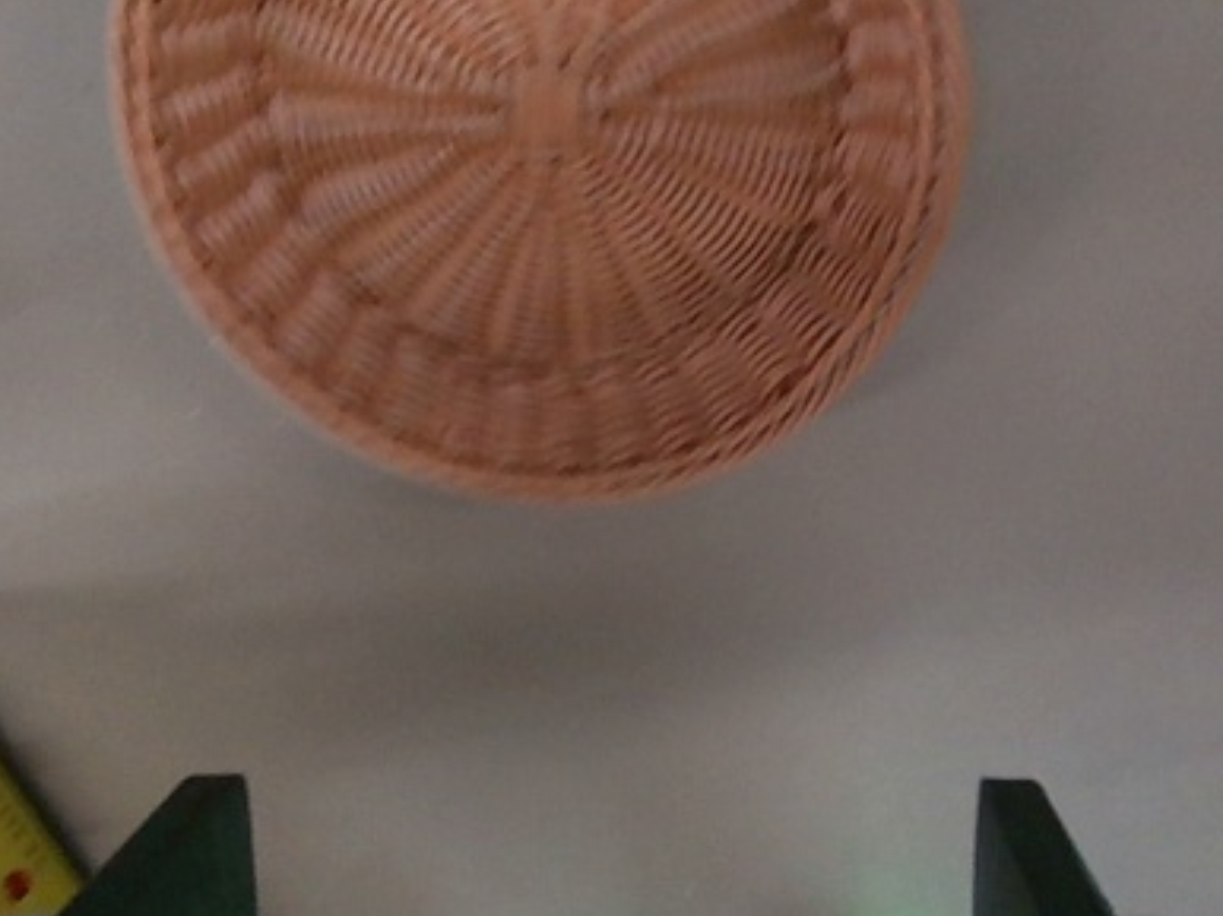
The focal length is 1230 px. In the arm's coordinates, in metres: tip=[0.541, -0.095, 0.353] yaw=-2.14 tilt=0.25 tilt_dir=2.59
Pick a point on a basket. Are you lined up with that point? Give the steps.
Basket: at (540, 68)
Spot straight below the gripper: (672, 181)
Error right in the picture ≈ -0.048 m
Error up in the picture ≈ 0.044 m
Picture right, in the arm's axes = (cos(yaw), sin(yaw)) = (cos(-2.14), sin(-2.14)) = (-0.539, -0.842)
Picture up, in the arm's axes = (-sin(yaw), cos(yaw)) = (0.842, -0.539)
Move = error right * picture right + error up * picture up = -0.048 * (-0.539, -0.842) + 0.044 * (0.842, -0.539) = (0.063, 0.017) m
Target = tip + move = (0.541, -0.095) + (0.063, 0.017) = (0.604, -0.078) m
Distance to move = sqrt(0.063^2 + 0.017^2) = 0.065 m
Lined up (within 0.02 m)? 0.065 >= 0.02, so no
